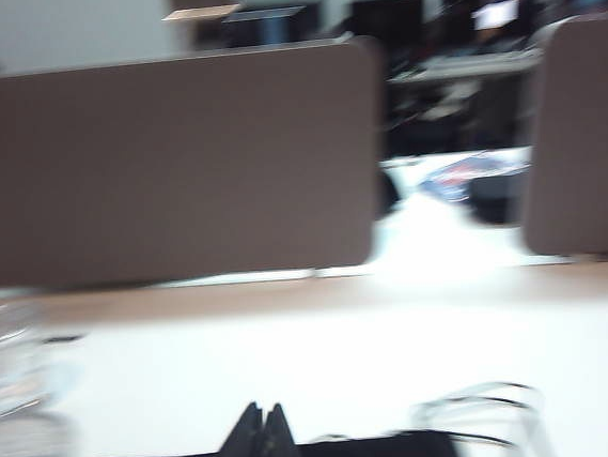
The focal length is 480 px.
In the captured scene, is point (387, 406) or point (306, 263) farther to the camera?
point (306, 263)

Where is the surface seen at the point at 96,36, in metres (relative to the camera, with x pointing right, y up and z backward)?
(-1.526, 1.408, -3.646)

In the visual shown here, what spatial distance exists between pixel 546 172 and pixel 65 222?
0.715m

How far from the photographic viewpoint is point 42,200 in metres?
0.745

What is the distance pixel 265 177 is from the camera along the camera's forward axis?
0.707 metres

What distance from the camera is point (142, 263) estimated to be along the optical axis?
0.781 metres

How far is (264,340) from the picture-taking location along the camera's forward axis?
63.4 centimetres

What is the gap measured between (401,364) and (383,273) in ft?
0.755

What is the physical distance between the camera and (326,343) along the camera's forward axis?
2.018 feet

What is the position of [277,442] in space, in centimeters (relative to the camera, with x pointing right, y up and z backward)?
(-0.5, -3.7, -8.5)

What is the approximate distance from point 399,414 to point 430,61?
3.889m

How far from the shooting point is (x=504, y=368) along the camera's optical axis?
53.8 cm

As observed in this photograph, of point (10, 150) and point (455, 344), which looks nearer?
point (455, 344)

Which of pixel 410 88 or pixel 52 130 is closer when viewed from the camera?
pixel 52 130

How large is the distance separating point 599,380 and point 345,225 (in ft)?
1.227

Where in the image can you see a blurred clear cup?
(2, 409)

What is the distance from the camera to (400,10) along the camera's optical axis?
3.579 m

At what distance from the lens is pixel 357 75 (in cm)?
63.9
